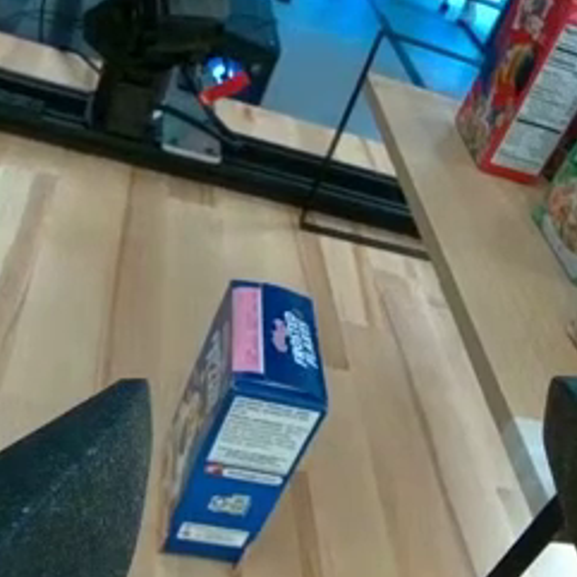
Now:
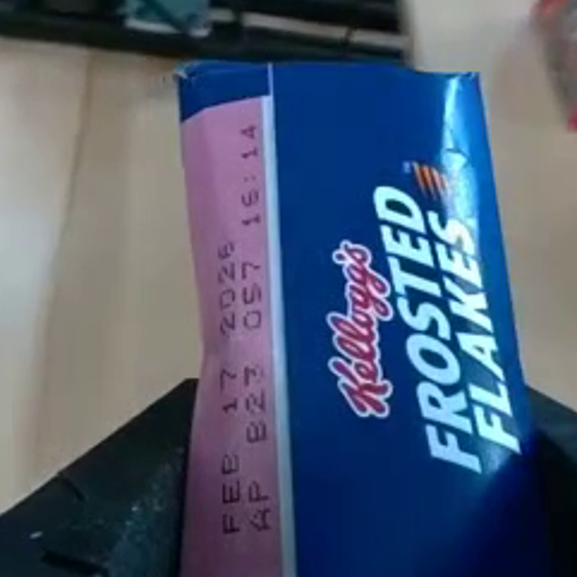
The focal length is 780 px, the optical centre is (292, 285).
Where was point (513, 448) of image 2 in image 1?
moved
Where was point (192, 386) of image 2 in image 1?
on the gripper
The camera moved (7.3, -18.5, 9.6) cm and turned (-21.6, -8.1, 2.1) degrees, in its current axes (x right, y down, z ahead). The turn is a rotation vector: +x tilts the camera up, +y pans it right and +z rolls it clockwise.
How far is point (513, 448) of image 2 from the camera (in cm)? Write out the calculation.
Match in image 1: it moved, so can't triangulate
Estimated depth ≈ 8.5 cm
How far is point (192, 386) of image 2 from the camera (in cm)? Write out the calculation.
Match in image 1: it moves with the camera, so can't triangulate
Estimated depth ≈ 10.0 cm
